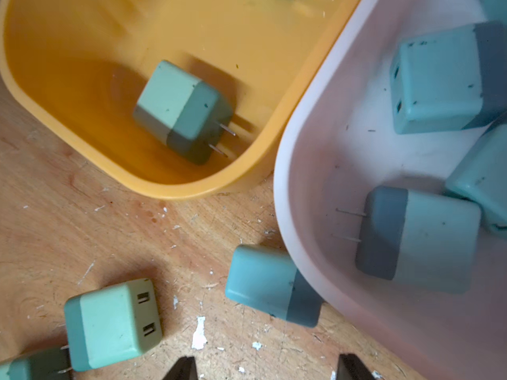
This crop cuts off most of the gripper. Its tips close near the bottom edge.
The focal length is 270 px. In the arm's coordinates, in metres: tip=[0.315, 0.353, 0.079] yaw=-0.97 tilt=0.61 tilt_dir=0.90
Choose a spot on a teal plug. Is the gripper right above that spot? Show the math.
Teal plug: pixel (112, 315)
Where the gripper would land: (290, 323)
Error right in the picture ≈ -0.099 m
Error up in the picture ≈ 0.005 m
Picture right, in the arm's axes = (cos(yaw), sin(yaw)) = (cos(-0.97), sin(-0.97)) = (0.565, -0.825)
Picture up, in the arm's axes = (-sin(yaw), cos(yaw)) = (0.825, 0.565)
Move = error right × picture right + error up × picture up = -0.099 × (0.565, -0.825) + 0.005 × (0.825, 0.565) = (-0.052, 0.084) m
New position = tip + move = (0.315, 0.353) + (-0.052, 0.084) = (0.263, 0.437) m
Distance to move = √((-0.052)² + 0.084²) = 0.099 m
Lined up (within 0.02 m)? 0.099 ≥ 0.02, so no
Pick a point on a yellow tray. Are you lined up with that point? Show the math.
Yellow tray: pixel (83, 41)
Where the gripper would land: (290, 323)
Error right in the picture ≈ -0.127 m
Error up in the picture ≈ 0.163 m
Picture right, in the arm's axes = (cos(yaw), sin(yaw)) = (cos(-0.97), sin(-0.97)) = (0.565, -0.825)
Picture up, in the arm's axes = (-sin(yaw), cos(yaw)) = (0.825, 0.565)
Move = error right × picture right + error up × picture up = -0.127 × (0.565, -0.825) + 0.163 × (0.825, 0.565) = (0.063, 0.197) m
New position = tip + move = (0.315, 0.353) + (0.063, 0.197) = (0.378, 0.550) m
Distance to move = √(0.063² + 0.197²) = 0.207 m
Lined up (within 0.02 m)? 0.207 ≥ 0.02, so no
